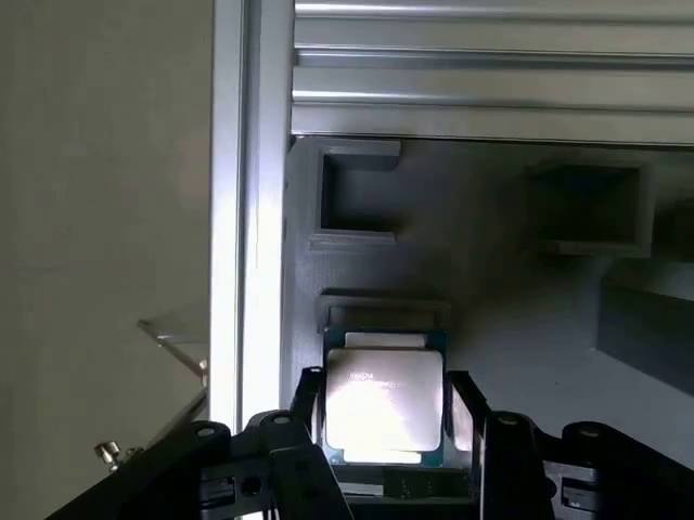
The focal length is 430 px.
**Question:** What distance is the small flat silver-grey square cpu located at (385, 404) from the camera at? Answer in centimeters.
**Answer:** Close to 14.0 cm.

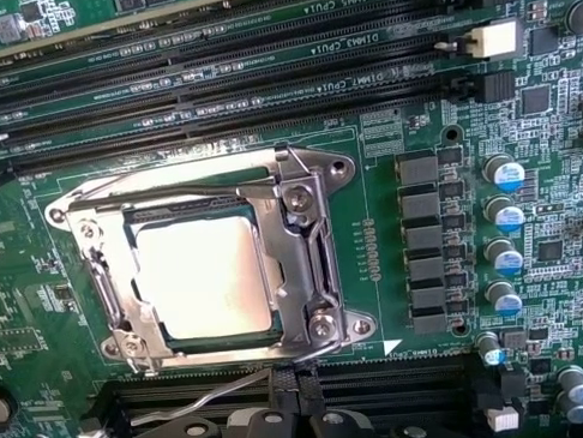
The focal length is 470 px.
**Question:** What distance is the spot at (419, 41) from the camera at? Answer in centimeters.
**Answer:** Close to 12.4 cm.

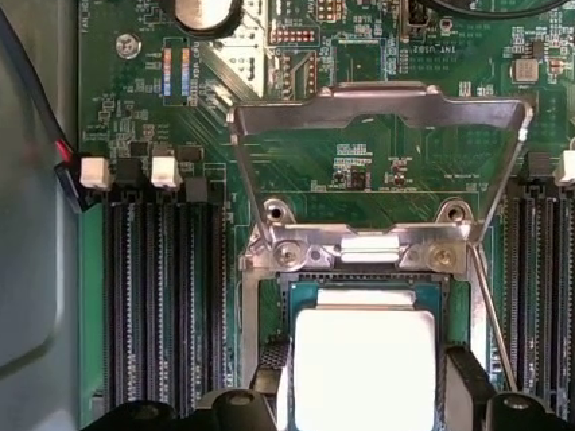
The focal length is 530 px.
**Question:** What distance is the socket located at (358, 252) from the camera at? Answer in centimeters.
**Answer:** Close to 15.9 cm.

